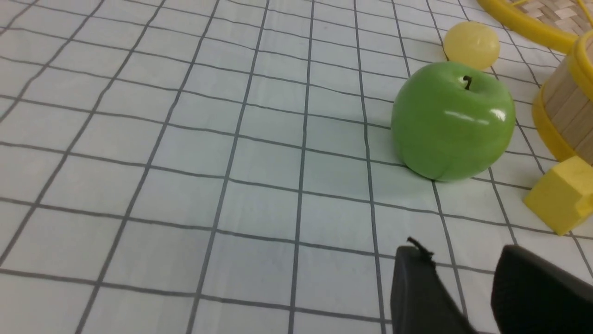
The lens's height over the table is 207 millimeters.
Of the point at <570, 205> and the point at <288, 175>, the point at <288, 175> is lower.
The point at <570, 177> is 36 millimeters above the table.
